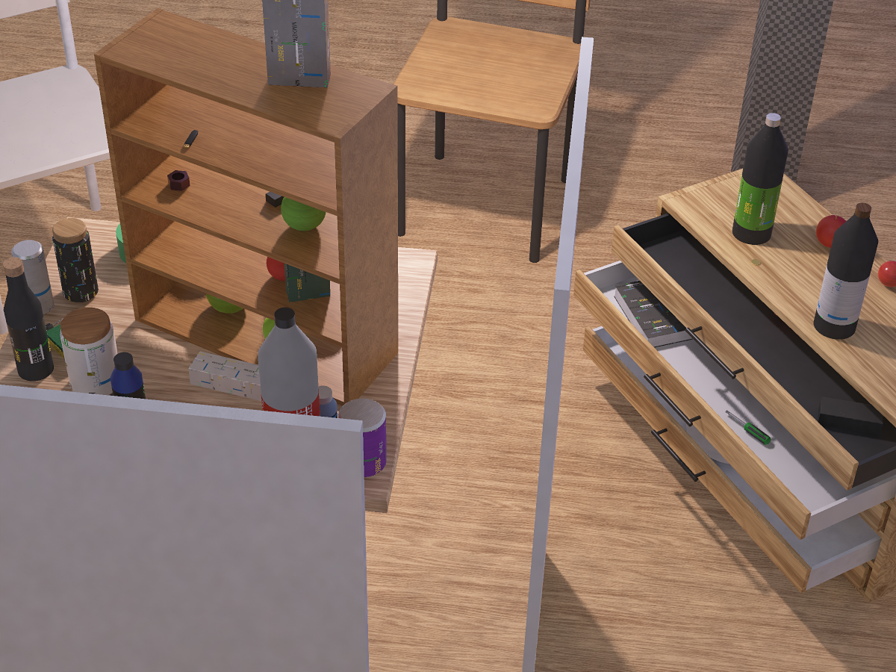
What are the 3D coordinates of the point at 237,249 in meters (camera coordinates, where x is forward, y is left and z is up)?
(2.643, 0.359, 0.148)

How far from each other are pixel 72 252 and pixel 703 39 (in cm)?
292.6

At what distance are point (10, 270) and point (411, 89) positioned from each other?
5.591ft

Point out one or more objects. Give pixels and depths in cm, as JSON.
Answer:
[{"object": "bottle", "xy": [26, 325], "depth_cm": 251.6}, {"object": "nut", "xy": [178, 180], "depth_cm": 253.6}]

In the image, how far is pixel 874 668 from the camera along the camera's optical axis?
126.34 inches

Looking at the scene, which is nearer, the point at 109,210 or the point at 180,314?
the point at 180,314

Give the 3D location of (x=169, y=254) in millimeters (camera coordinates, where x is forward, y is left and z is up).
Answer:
(2627, 472, 137)

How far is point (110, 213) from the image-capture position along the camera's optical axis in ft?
14.12

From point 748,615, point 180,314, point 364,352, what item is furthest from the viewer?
point 748,615

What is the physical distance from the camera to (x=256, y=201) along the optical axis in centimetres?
252.6

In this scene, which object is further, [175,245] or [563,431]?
[563,431]

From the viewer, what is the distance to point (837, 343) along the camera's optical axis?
3.21m

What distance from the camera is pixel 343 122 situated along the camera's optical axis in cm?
223.2

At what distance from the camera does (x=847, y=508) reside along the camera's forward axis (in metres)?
3.09

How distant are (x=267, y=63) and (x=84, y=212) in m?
2.16

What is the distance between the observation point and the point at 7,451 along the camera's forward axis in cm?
203.4

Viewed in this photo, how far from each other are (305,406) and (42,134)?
174.7 cm

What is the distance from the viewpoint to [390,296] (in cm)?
255.4
